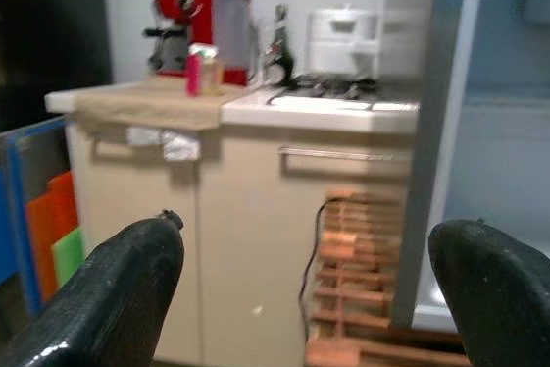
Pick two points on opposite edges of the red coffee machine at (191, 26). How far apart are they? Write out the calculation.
True size ≈ 28.0 cm
Edges: (156, 22), (251, 35)
Size in the image = sqrt((251 - 156)^2 + (35 - 22)^2) = 96 px
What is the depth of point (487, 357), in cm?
7.8
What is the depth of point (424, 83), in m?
0.355
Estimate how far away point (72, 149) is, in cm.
92.0
